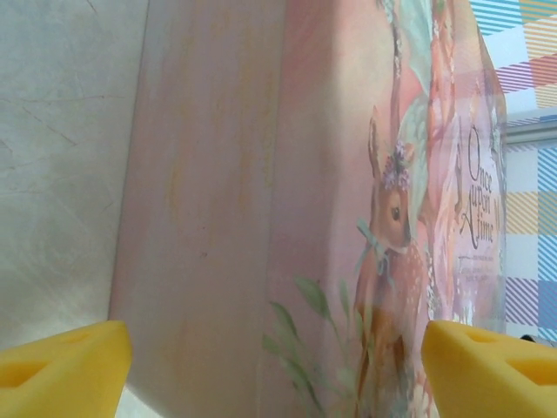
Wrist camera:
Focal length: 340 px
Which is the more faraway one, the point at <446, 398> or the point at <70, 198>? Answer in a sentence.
In this photo, of the point at <446, 398> and the point at <70, 198>, the more distant one is the point at <70, 198>.
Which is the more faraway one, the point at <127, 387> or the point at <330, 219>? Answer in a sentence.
In this photo, of the point at <127, 387> and the point at <330, 219>, the more distant one is the point at <127, 387>.
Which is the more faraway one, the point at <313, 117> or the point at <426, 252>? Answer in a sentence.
In this photo, of the point at <313, 117> and the point at <426, 252>, the more distant one is the point at <426, 252>.
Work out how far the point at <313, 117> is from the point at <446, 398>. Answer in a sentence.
The direct distance between the point at <313, 117> and the point at <446, 398> works out to 74 millimetres.
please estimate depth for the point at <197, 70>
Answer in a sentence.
The distance between the camera and the point at <197, 70> comes out to 98 millimetres.
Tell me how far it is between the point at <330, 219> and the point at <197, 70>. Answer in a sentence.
In the real scene, the point at <330, 219> and the point at <197, 70> are separated by 63 millimetres, point to point.
